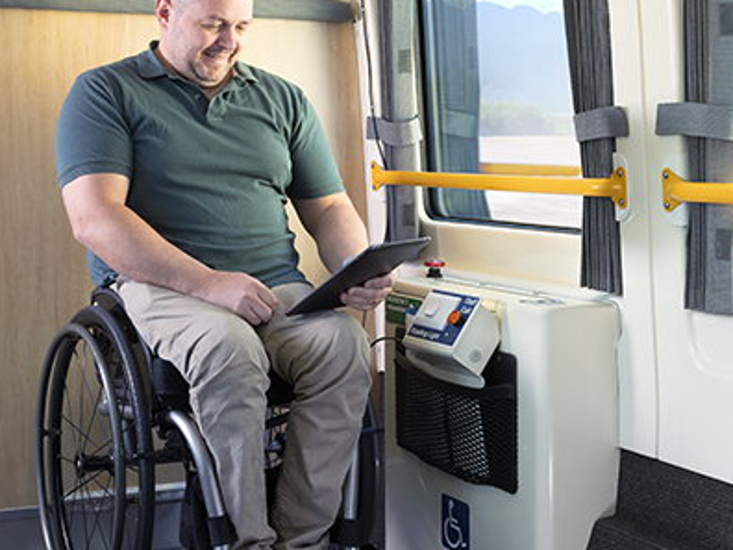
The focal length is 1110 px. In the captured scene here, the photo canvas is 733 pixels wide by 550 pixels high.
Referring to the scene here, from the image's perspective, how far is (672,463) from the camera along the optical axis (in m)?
2.21

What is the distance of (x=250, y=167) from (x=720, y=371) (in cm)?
110

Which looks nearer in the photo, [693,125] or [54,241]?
[693,125]

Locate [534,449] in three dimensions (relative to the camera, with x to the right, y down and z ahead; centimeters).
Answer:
(33, 35, 221)

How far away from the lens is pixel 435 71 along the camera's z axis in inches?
114

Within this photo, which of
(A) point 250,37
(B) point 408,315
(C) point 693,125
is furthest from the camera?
(A) point 250,37

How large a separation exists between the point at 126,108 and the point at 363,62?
861 mm

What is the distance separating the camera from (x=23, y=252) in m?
2.82

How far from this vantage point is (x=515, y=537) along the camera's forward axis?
2.27 meters

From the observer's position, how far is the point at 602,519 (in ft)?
7.49

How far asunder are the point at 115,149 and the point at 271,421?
26.2 inches

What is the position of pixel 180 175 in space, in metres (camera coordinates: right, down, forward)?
(-0.41, -0.22, 2.44)

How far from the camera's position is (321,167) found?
106 inches

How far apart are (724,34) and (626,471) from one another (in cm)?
90

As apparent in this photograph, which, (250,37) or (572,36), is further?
(250,37)

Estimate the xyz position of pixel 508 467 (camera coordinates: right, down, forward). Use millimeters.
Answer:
(286, 390, 2250)

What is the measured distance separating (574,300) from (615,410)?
0.24 meters

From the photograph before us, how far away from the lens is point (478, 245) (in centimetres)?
274

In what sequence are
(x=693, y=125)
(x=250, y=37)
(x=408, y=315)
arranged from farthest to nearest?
(x=250, y=37) → (x=408, y=315) → (x=693, y=125)

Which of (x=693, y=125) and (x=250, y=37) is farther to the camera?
(x=250, y=37)

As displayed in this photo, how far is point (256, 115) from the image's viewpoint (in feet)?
8.43

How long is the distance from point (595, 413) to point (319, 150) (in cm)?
93

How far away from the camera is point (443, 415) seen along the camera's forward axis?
7.92 ft
